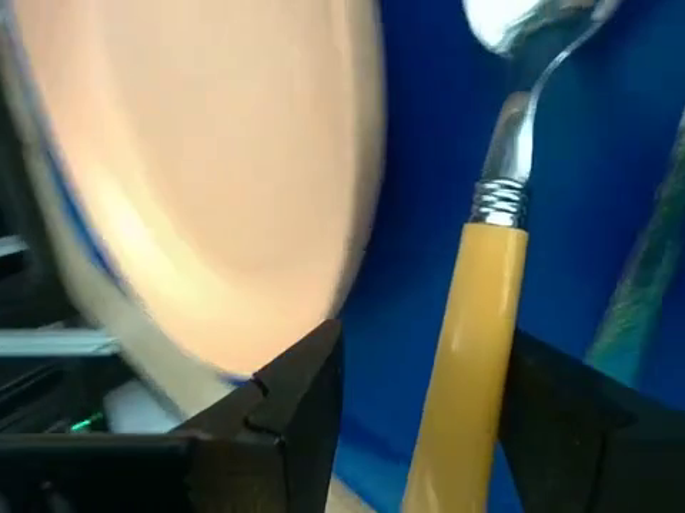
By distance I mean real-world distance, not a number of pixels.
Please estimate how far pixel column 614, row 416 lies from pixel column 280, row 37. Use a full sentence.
Pixel column 614, row 416 and pixel column 280, row 37 sit about 157mm from each other.
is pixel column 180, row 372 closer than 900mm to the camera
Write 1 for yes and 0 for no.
1
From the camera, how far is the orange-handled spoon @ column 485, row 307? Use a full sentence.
The camera sees the orange-handled spoon @ column 485, row 307 at a depth of 83mm.
